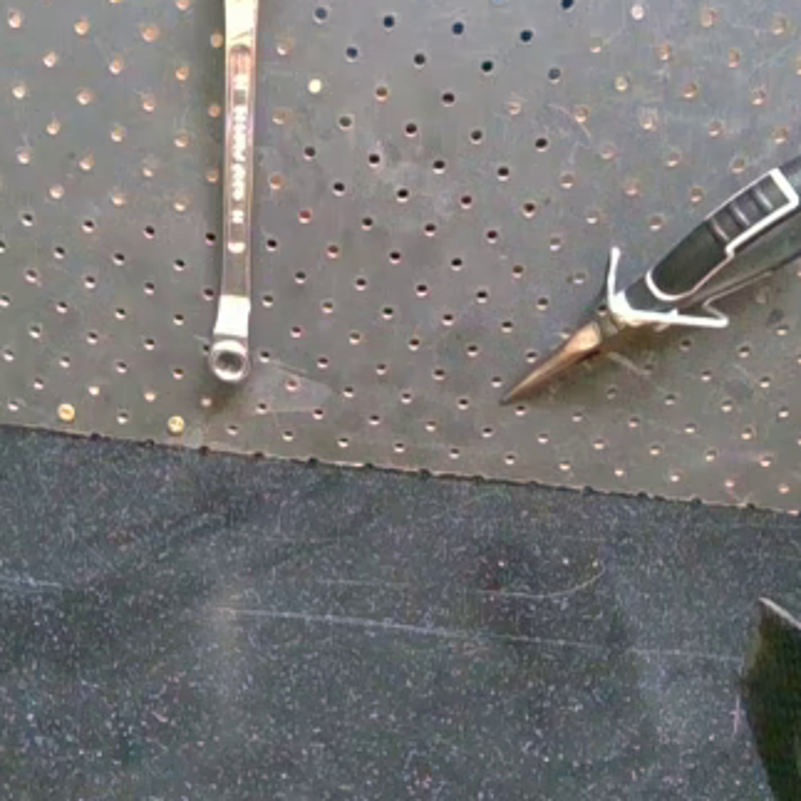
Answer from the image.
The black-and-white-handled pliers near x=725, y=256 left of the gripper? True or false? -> False.
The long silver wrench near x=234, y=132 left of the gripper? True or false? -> True.
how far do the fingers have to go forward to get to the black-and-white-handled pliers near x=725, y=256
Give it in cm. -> About 20.4 cm.
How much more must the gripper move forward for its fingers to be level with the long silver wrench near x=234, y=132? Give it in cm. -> About 24.5 cm.
